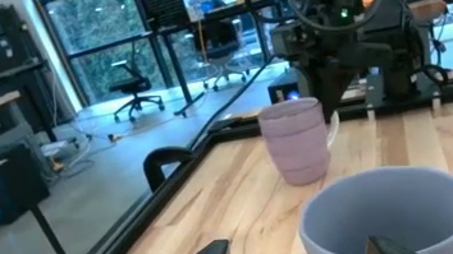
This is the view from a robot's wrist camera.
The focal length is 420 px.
Prompt: Should a planner that only sees the right half of the picture be able to grasp the purple mug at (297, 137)?
Response: Yes.

Prompt: To push the purple mug off the nearer of the photo's left and right edges, which side of it do I poke, right or left?
Response: Left.

